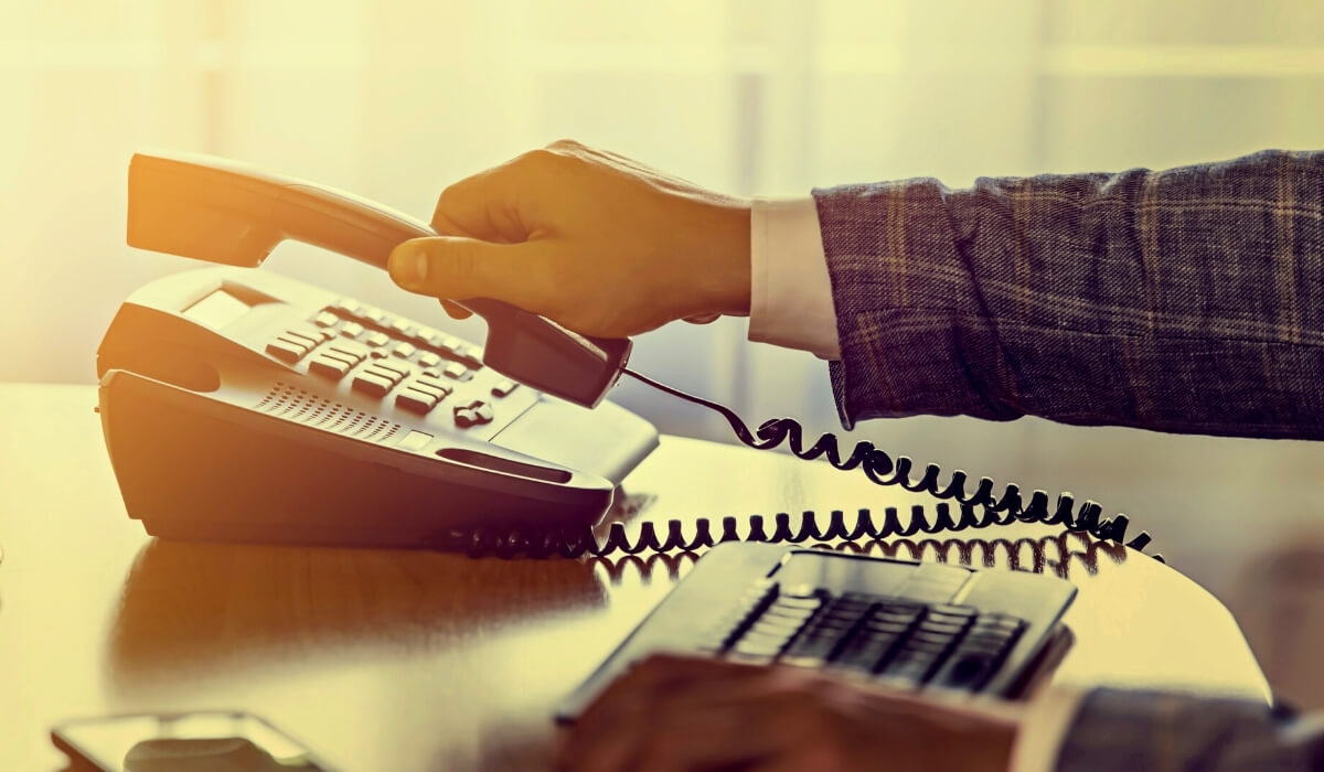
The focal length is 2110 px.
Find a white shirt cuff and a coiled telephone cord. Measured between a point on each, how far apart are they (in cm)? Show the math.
White shirt cuff: pixel (790, 278), depth ≈ 87.6 cm
Coiled telephone cord: pixel (812, 533), depth ≈ 84.9 cm
Offset across the image ≈ 10.4 cm
Depth offset = 87.6 - 84.9 = 2.7 cm
Distance = sqrt(offset across the image^2 + depth offset^2) = sqrt(10.4^2 + 2.7^2) = 10.7 cm
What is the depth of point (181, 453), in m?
0.801
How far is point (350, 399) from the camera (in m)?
0.841
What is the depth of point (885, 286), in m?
0.854
